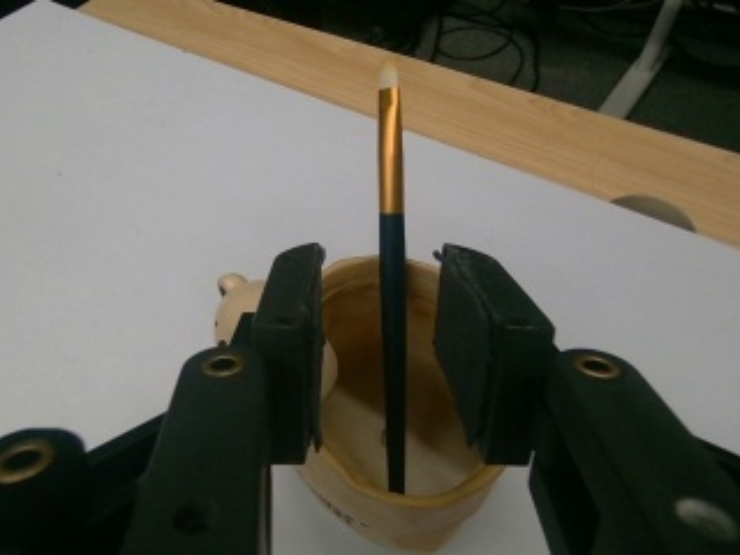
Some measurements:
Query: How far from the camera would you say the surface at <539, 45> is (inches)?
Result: Its depth is about 63.0 inches.
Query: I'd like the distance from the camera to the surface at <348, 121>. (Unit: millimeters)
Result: Around 325 millimeters.
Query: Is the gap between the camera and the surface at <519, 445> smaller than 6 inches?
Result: Yes.
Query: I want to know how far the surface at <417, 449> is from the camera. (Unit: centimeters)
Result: Roughly 19.2 centimeters from the viewpoint.
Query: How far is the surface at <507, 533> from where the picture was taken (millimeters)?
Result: Estimated at 183 millimeters.
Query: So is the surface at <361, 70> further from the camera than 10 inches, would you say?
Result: Yes.
